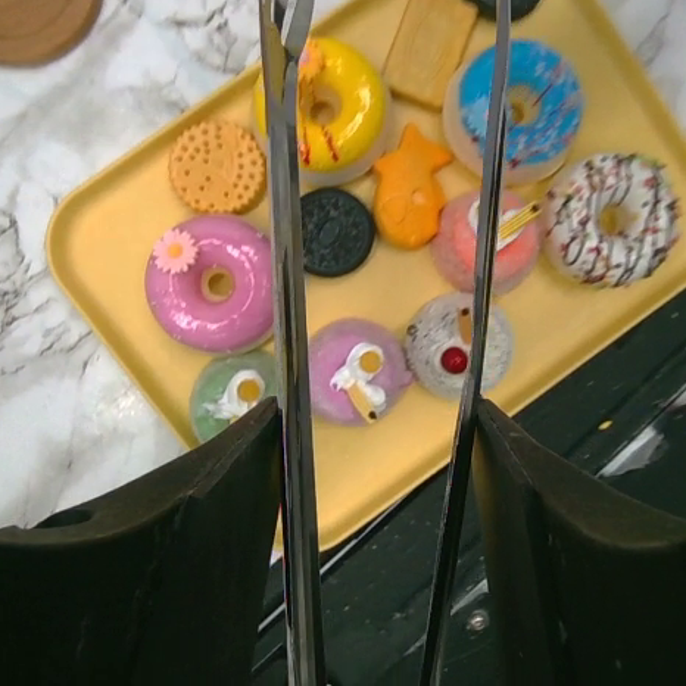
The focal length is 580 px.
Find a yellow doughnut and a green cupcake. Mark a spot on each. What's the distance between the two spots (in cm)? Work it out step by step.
Yellow doughnut: at (343, 93), depth ≈ 27.2 cm
Green cupcake: at (231, 384), depth ≈ 26.8 cm
Offset across the image ≈ 14.7 cm
Depth offset = 27.2 - 26.8 = 0.4 cm
Total distance = sqrt(offset across the image^2 + depth offset^2) = sqrt(14.7^2 + 0.4^2) = 14.7 cm
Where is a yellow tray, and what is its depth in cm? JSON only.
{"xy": [103, 230], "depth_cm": 29.1}
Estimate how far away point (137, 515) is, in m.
0.07
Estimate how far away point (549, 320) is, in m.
0.31
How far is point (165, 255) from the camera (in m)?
0.26
